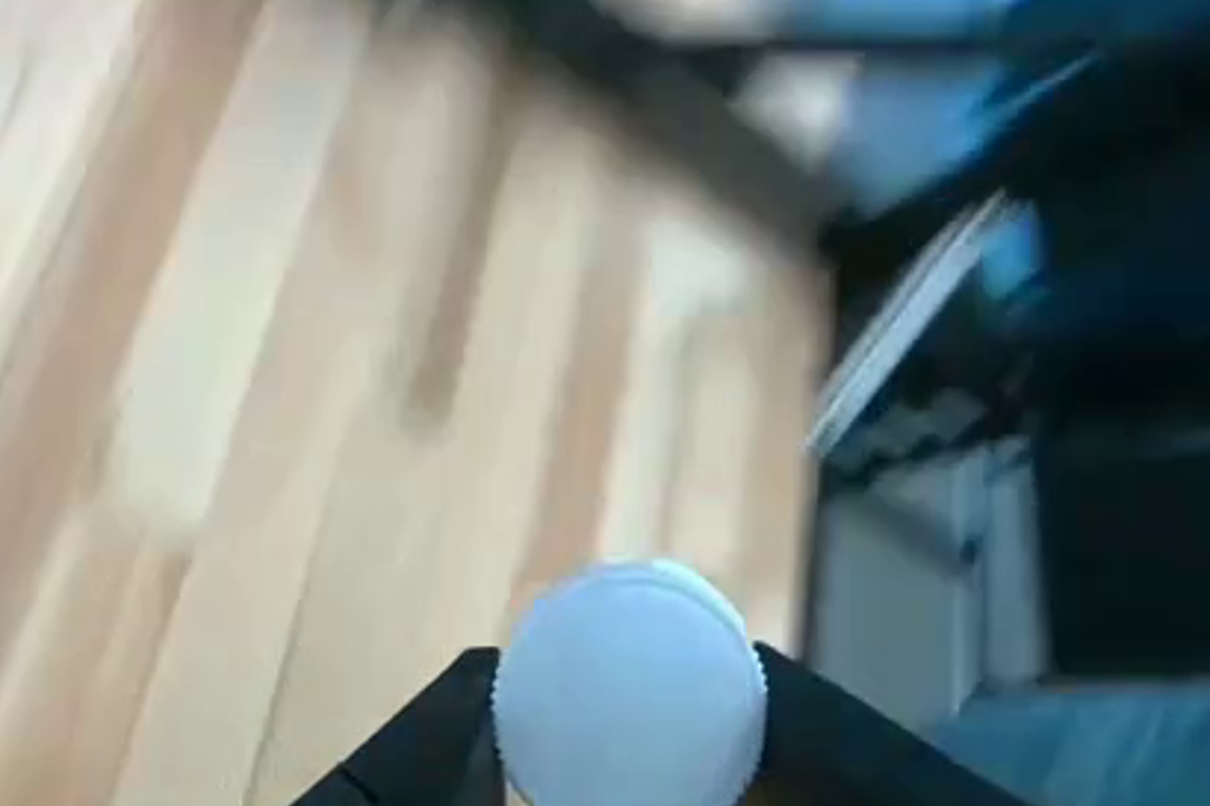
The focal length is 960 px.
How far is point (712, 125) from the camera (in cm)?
55.3
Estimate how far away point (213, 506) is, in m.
0.354
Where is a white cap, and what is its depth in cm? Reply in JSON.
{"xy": [633, 680], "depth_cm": 8.8}
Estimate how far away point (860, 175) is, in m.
0.583
